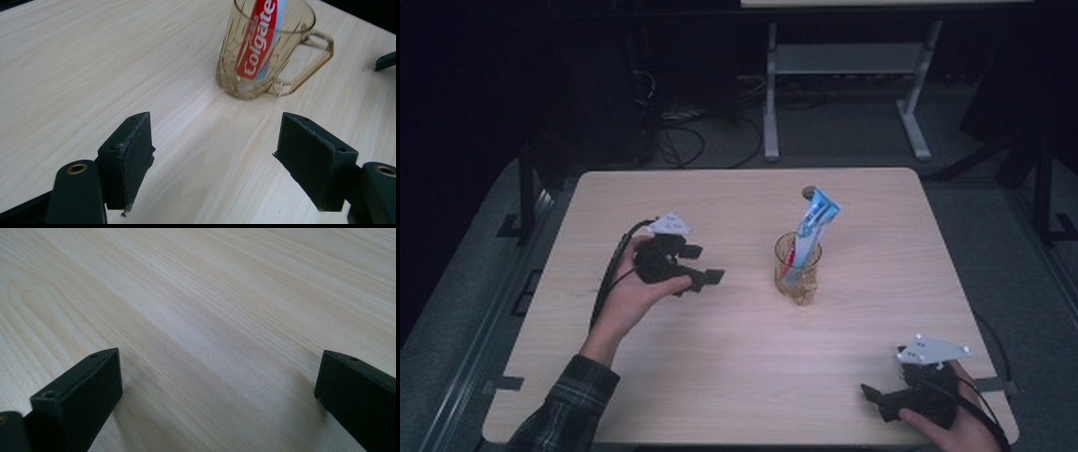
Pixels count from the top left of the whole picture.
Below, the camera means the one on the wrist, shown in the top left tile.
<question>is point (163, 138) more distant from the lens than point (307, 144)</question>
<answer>yes</answer>
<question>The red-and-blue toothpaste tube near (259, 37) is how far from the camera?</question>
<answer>18.7 centimetres</answer>
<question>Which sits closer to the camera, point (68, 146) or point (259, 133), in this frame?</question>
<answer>point (68, 146)</answer>
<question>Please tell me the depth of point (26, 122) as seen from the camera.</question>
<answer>20.1 centimetres</answer>
